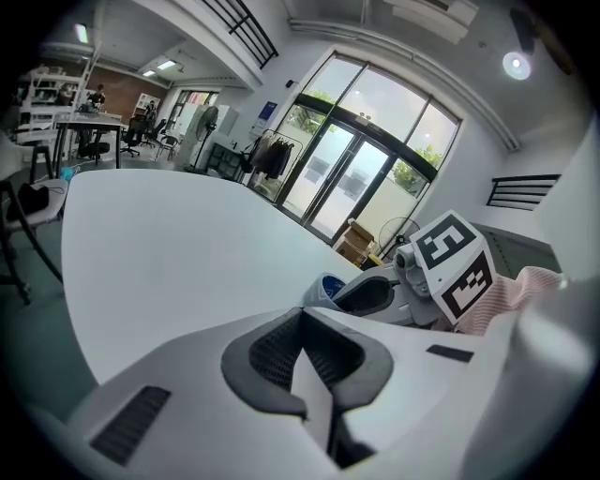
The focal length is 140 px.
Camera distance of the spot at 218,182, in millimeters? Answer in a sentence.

The spot at 218,182 sits 468mm from the camera.

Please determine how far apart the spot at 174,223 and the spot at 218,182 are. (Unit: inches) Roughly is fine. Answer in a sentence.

From the spot at 174,223 to the spot at 218,182 it is 13in.

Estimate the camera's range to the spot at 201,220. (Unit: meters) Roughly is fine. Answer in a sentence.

Along the camera's viewing axis, the spot at 201,220 is 0.26m out.

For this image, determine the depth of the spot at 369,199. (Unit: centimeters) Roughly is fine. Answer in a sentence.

The spot at 369,199 appears at a camera distance of 275cm.

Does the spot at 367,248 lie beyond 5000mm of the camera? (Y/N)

N

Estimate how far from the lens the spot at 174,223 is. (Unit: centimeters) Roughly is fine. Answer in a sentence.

The z-distance from the camera to the spot at 174,223 is 21cm.

